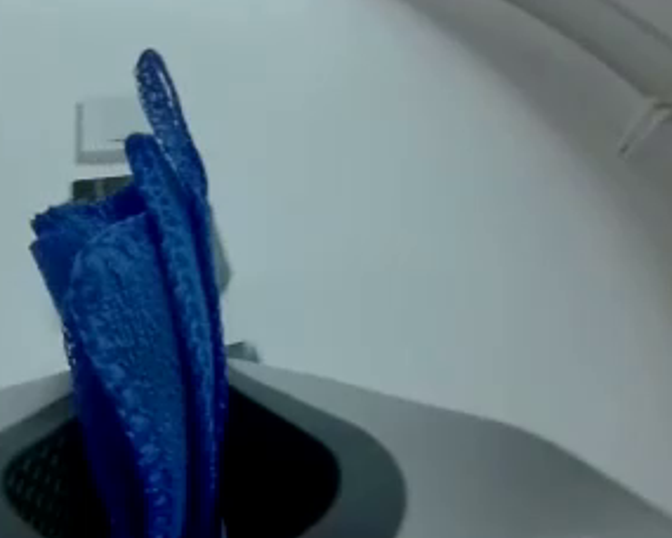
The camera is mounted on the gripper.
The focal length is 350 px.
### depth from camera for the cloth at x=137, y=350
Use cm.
Roughly 6.7 cm

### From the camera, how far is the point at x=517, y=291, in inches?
Roughly 12.9 in

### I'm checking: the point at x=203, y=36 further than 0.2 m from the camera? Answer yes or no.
Yes

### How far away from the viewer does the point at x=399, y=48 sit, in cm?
Roughly 64.9 cm

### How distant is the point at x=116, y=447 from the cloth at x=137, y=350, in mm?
Roughly 21 mm

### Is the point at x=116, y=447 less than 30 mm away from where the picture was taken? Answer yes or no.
No

